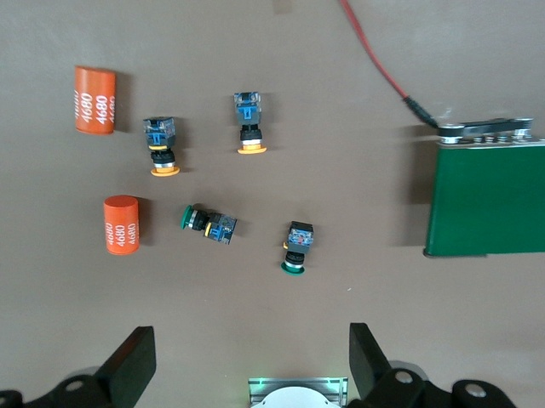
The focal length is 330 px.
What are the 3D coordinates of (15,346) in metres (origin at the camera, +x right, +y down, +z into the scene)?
(-0.499, 0.267, 0.630)

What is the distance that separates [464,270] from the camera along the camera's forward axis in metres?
0.54

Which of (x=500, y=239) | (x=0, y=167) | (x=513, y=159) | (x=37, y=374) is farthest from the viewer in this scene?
(x=37, y=374)

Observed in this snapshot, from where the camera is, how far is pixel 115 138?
47.3 cm

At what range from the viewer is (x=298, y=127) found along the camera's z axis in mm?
458

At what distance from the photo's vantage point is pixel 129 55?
16.87 inches

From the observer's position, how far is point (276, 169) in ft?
1.58

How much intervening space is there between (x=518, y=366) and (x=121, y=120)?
0.81 m

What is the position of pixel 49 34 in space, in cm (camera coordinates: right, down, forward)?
(-29.0, -22.4, 42.1)

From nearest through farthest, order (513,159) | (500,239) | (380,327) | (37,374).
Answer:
(513,159) → (500,239) → (380,327) → (37,374)

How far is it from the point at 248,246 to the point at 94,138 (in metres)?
0.28

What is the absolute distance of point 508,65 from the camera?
41.8 cm

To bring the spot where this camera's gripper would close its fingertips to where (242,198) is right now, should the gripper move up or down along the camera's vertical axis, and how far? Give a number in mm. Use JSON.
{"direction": "up", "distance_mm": 76}

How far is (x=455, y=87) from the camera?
0.43 m

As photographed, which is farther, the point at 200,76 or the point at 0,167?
the point at 0,167

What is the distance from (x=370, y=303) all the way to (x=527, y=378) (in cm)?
35.8

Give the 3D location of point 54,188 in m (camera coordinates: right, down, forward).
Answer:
(-0.340, -0.030, 0.504)

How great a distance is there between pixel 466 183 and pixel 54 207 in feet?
1.96

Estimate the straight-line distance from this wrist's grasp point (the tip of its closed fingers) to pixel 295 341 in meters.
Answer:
0.48

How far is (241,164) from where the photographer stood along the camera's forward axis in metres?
0.48

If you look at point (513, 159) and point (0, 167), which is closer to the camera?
point (513, 159)

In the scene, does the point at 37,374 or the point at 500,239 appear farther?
the point at 37,374

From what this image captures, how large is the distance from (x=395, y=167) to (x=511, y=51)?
0.20 m

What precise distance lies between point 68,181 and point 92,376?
475 mm

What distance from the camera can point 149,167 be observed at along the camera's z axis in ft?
1.60

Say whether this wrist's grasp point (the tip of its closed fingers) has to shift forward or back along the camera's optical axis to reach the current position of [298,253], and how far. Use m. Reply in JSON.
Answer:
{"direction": "forward", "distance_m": 0.341}

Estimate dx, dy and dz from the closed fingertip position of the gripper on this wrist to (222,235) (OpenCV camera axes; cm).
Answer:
(-6.7, -2.1, 32.4)
